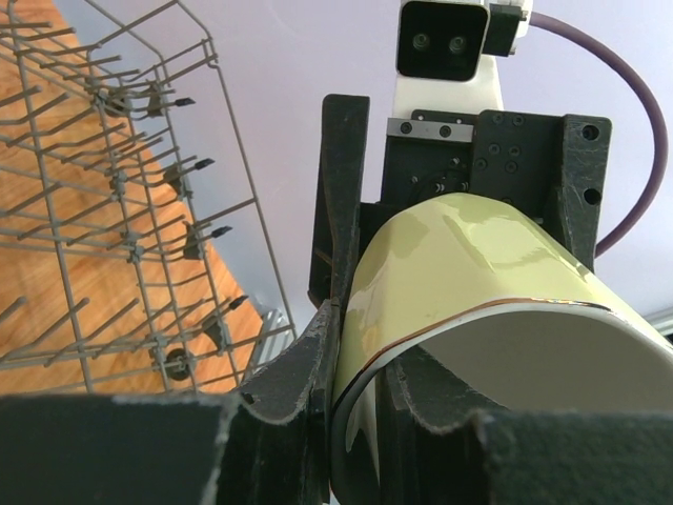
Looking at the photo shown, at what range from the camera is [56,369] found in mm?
396

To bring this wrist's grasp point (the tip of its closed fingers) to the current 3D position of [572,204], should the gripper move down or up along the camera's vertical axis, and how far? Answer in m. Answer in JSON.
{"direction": "up", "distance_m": 0.040}

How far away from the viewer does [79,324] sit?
434 millimetres

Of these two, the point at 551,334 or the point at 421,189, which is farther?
the point at 421,189

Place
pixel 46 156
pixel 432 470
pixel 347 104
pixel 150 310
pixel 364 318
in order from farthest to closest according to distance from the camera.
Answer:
pixel 150 310 → pixel 46 156 → pixel 347 104 → pixel 364 318 → pixel 432 470

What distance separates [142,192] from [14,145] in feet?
0.600

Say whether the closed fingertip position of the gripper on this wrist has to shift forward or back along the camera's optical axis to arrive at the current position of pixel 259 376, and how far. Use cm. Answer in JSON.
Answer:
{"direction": "back", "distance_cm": 6.1}

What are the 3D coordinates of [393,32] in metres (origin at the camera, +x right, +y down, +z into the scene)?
(0.080, -0.305, 0.625)

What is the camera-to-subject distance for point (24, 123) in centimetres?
46.8

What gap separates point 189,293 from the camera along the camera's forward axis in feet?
2.006

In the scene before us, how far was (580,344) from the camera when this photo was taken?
0.400ft

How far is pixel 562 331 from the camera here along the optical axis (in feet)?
0.413

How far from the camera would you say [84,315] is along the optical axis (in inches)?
17.45

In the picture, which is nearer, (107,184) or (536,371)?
(536,371)

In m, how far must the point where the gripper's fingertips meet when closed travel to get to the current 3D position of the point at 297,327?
0.722

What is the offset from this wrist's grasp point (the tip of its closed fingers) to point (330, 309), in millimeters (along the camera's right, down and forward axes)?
(-9, -2, -17)

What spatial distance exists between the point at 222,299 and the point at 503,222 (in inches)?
23.54

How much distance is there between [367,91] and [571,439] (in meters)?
0.679

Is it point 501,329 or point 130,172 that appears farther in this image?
point 130,172

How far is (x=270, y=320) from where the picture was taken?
80.3 centimetres

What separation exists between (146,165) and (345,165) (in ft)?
1.614

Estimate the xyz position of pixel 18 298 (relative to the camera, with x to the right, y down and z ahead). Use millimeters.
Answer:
(-253, 37, 373)

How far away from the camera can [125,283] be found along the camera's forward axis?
19.99 inches

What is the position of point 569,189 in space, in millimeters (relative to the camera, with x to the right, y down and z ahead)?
(103, -28, 194)

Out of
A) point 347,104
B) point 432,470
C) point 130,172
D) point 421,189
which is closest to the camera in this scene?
point 432,470

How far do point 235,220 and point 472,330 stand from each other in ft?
2.196

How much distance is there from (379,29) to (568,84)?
0.281 metres
